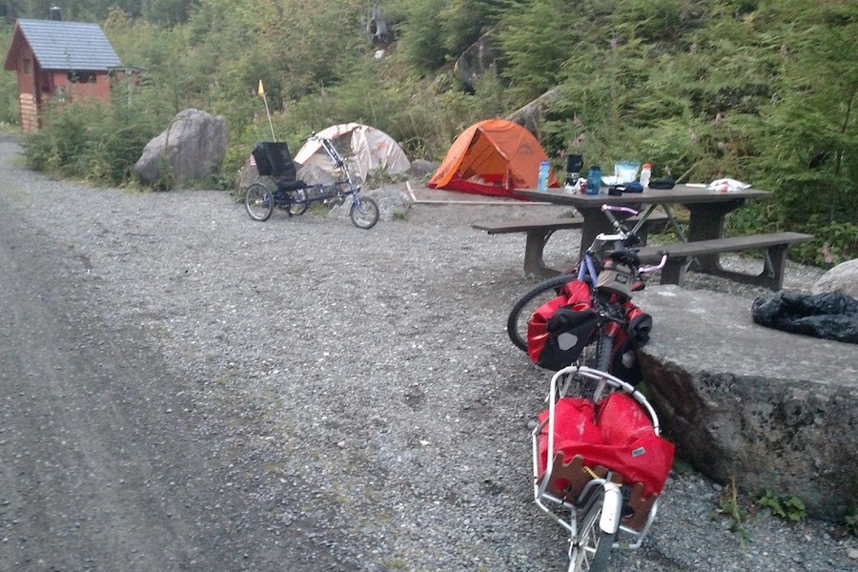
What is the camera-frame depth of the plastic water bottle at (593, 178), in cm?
698.4
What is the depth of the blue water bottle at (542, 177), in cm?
736.3
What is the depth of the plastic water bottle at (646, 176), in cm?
767.2
